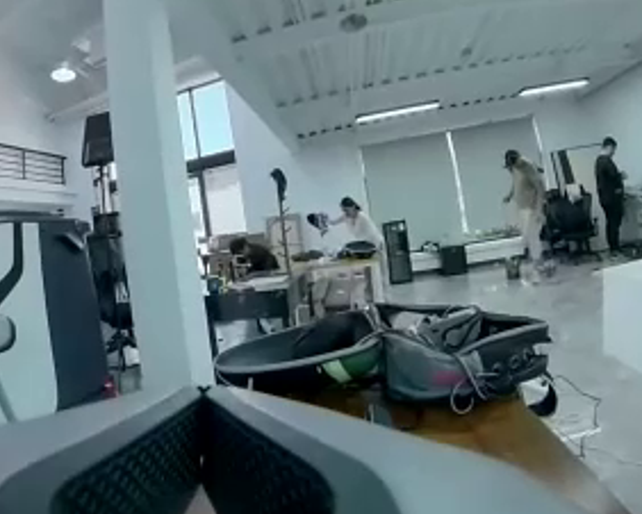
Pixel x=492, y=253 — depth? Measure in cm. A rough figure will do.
521 centimetres or so.
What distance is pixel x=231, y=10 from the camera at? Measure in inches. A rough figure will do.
Close to 87 inches.
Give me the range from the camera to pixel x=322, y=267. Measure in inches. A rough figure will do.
Its depth is about 139 inches.
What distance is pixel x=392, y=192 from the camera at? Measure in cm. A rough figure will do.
Around 534 centimetres.
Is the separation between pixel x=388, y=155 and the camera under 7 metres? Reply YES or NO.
YES
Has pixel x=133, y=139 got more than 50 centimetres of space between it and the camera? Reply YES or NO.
YES
